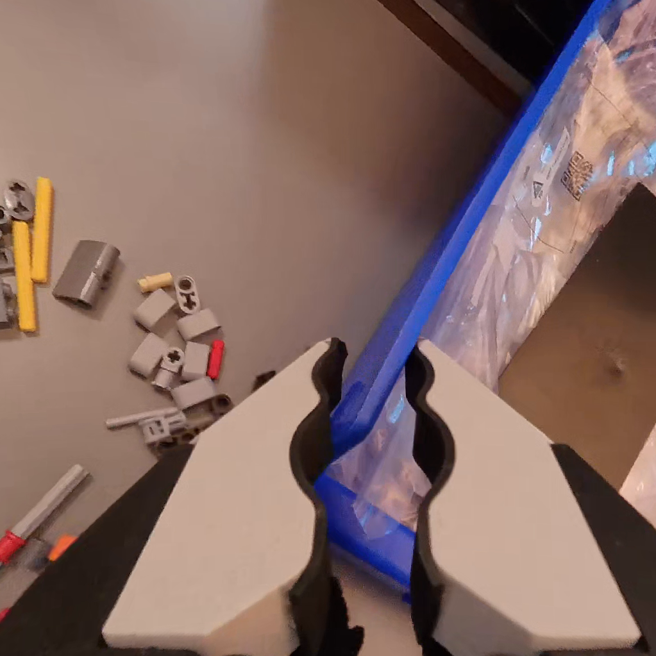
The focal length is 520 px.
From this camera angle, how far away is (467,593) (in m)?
0.063

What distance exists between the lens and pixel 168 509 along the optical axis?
80mm

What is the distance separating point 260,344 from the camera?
215 mm

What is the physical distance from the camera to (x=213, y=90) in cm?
24.7

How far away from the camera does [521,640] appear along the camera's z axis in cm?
5.7

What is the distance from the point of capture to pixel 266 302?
22.2 centimetres

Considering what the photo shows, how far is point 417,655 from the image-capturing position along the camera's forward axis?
19.1 cm

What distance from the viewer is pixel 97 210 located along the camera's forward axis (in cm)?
21.3

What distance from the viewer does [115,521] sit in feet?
0.257
